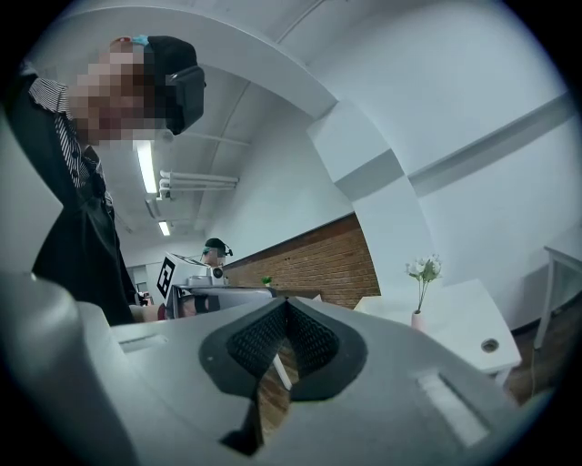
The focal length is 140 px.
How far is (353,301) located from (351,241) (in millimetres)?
618

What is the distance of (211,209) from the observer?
12.077 feet

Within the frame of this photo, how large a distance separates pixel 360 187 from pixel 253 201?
64.04 inches

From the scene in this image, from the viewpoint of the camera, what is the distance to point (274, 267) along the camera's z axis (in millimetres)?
2134

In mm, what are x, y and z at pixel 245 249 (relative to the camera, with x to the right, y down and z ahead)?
(-783, 343, 2484)

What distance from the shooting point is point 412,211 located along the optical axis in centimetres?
67.0

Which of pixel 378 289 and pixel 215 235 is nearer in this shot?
pixel 378 289

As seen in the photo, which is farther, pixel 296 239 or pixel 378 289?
pixel 296 239

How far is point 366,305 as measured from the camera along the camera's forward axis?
0.82 meters

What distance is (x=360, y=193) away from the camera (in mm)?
882

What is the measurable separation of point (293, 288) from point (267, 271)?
0.61 meters

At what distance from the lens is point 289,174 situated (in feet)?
4.82

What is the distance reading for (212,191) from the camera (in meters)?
2.96

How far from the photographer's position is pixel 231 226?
287.6 cm

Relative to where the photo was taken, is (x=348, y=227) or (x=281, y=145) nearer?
(x=348, y=227)

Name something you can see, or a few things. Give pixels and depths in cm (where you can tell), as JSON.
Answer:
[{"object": "white table", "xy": [473, 314]}, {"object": "brick wall", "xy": [309, 263], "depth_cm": 159.4}]

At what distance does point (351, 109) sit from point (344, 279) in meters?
1.44

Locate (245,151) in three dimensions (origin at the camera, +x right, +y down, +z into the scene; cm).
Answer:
(-75.5, -140.6, 216.2)
